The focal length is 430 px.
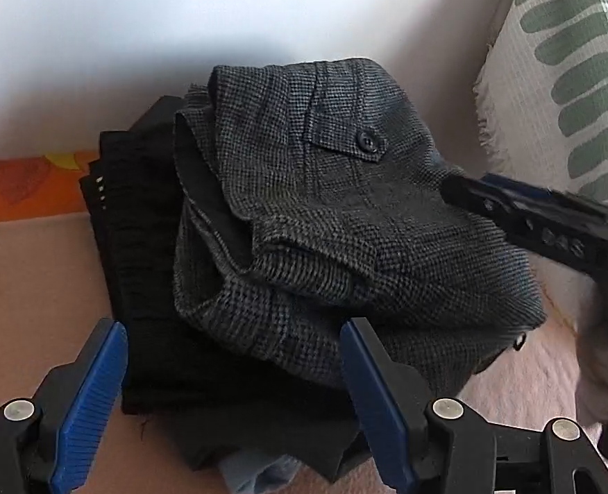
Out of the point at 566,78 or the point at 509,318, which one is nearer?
the point at 509,318

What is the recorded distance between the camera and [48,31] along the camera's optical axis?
235 mm

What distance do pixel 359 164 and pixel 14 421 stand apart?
0.260 meters

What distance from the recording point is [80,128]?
0.310 metres

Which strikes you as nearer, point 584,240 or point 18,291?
point 584,240

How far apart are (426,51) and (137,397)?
48.2 centimetres

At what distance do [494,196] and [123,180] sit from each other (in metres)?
0.219

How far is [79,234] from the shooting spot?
0.267m

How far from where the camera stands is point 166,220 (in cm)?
23.9

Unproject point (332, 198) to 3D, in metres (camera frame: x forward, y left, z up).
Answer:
(0.261, -0.018, 0.030)

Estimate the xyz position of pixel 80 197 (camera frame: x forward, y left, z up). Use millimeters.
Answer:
(291, 170, 37)

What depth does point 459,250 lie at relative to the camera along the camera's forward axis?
213 mm

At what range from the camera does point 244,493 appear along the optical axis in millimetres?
184

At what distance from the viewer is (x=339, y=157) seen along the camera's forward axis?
0.939 feet

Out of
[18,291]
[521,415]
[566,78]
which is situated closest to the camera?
[18,291]

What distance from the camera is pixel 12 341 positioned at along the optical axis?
196mm

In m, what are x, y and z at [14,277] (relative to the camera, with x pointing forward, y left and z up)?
(0.223, 0.180, -0.022)

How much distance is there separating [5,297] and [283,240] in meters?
0.181

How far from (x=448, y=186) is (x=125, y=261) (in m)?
0.185

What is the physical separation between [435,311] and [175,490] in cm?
15.5

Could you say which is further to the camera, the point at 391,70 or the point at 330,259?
the point at 391,70

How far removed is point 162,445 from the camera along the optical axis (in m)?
0.196

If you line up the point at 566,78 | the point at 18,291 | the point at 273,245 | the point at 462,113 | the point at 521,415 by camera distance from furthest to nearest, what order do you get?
the point at 462,113 → the point at 566,78 → the point at 521,415 → the point at 18,291 → the point at 273,245
